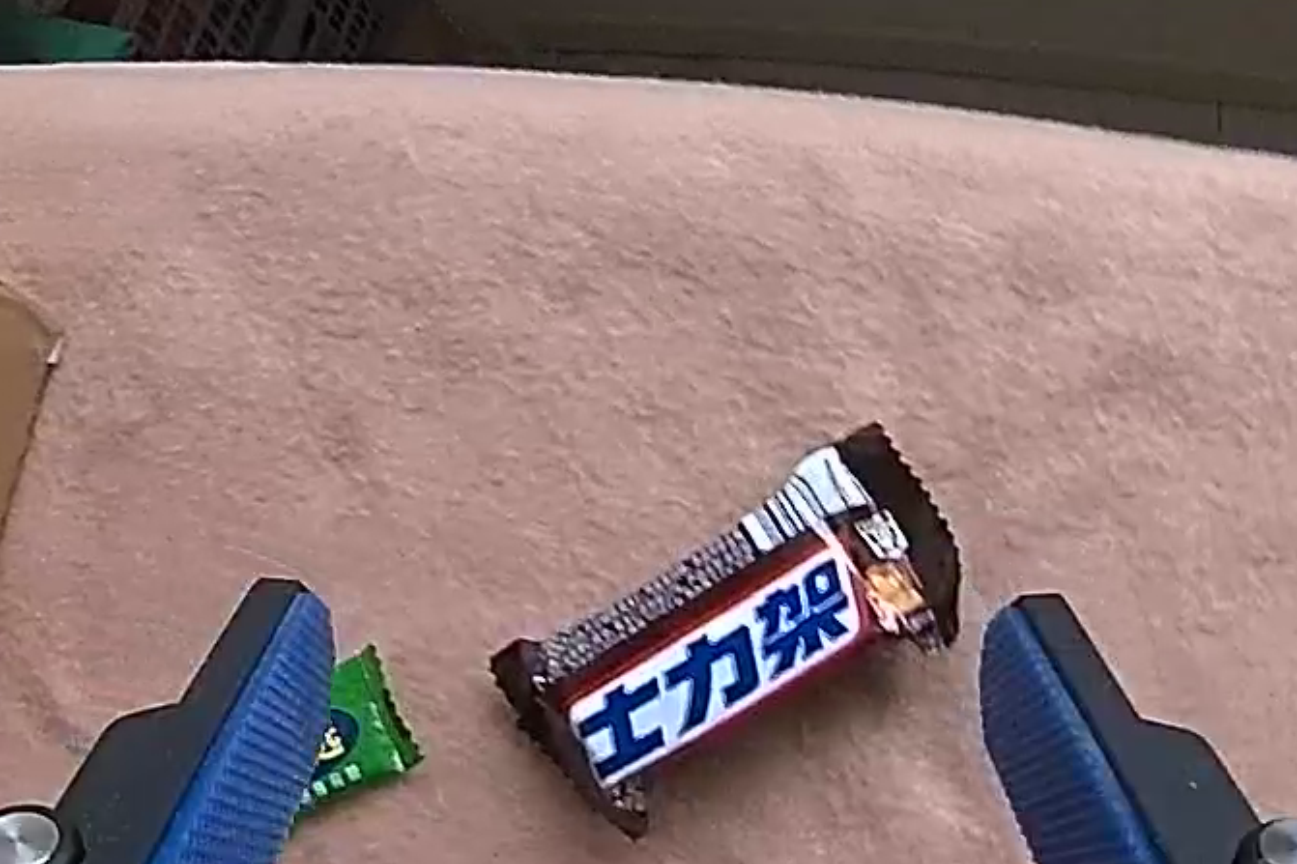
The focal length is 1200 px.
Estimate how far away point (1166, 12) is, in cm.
85.0
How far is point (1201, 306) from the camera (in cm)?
20.6
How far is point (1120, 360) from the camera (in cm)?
20.6
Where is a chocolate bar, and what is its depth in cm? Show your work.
Pixel: (849, 559)
Edge pixels: (550, 755), (935, 511)
Apparent span = √((935 − 550)² + (755 − 511)²) = 456 px
Actual span ≈ 7.8 cm
Depth = focal length × actual span / apparent span = 1200 × 7.8 / 456 = 20.5 cm
